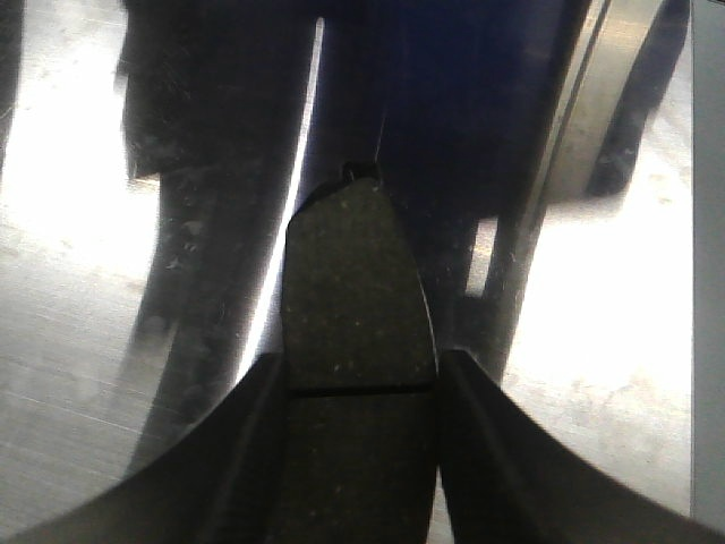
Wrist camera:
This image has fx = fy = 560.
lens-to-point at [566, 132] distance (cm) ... 35
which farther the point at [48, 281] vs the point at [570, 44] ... point at [570, 44]
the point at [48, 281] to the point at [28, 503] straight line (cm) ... 11
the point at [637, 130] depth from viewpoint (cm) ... 35
